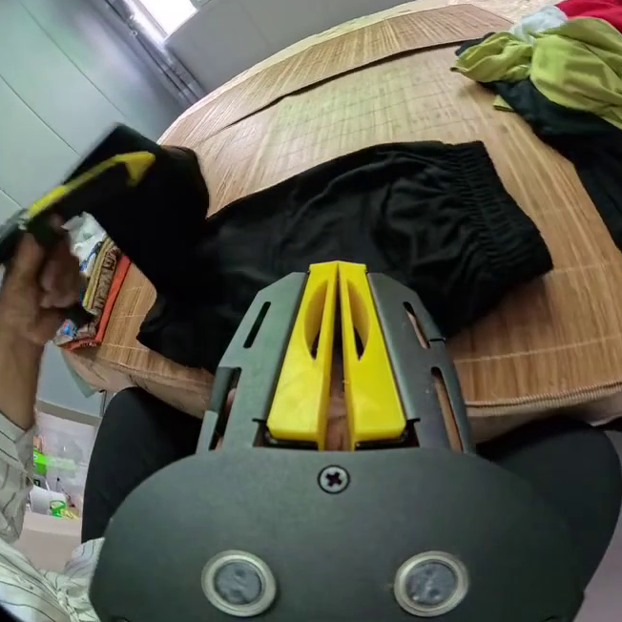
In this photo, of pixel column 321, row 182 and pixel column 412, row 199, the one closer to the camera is pixel column 412, row 199.
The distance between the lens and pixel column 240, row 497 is 0.047 m.
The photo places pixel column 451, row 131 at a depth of 0.286 m.
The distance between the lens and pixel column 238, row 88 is 0.984 m.
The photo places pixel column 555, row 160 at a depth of 0.193 m.
